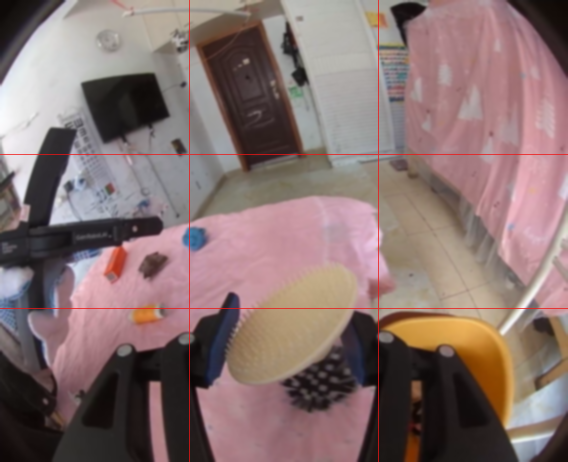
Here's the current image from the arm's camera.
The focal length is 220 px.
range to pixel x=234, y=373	0.076m.
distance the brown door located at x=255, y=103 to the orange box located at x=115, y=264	2.795m.
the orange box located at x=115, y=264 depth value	0.308m.
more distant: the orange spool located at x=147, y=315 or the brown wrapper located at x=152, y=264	The brown wrapper.
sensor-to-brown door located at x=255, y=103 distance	2.404m.
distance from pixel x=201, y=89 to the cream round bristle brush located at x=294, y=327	3.130m.
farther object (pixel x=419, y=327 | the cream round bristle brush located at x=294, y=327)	Pixel x=419, y=327.
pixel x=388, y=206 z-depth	1.485m.
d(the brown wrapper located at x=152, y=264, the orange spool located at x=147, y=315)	0.100m.
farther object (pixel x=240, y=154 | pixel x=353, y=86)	Pixel x=240, y=154.
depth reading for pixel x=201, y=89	2.180m.
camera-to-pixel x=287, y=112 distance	2.464m.
